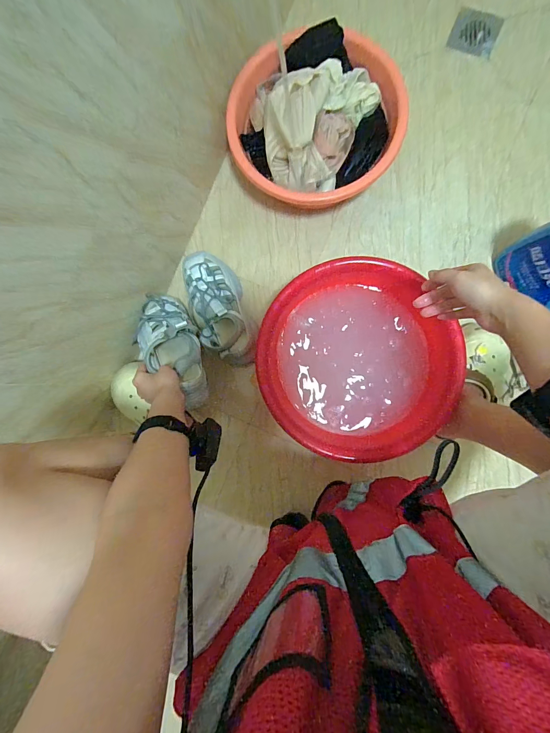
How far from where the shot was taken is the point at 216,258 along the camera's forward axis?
2.301 ft

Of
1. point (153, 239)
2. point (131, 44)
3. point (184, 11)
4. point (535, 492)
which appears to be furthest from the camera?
point (153, 239)

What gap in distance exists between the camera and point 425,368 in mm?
626

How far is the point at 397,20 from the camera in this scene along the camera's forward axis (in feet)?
2.359

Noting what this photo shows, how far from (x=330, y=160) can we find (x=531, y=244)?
39.1 centimetres

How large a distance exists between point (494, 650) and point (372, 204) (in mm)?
757

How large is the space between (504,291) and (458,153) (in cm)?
55.7

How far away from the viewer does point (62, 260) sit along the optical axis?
46.8 centimetres

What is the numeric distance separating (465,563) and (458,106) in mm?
888

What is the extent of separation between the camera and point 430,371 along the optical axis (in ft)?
2.009

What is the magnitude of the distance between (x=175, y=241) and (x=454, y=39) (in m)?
0.761

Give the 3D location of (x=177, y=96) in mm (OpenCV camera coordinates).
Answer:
(-160, -444, 533)

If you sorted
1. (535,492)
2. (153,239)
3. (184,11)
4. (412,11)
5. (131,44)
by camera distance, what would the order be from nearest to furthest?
(535,492)
(131,44)
(184,11)
(153,239)
(412,11)

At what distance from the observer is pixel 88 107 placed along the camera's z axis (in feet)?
1.313

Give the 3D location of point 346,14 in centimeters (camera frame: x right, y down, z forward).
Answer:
(15.7, -77.2, 71.1)

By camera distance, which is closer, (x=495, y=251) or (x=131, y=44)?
(x=131, y=44)

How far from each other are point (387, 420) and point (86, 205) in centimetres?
62.8

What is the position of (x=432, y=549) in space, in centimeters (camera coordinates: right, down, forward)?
(15.1, 17.5, 31.1)

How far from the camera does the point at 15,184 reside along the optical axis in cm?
35.9

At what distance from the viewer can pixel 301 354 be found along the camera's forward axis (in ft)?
2.144

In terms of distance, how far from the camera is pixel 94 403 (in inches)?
26.45

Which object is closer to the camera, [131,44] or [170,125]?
[131,44]

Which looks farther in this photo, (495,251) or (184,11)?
(495,251)
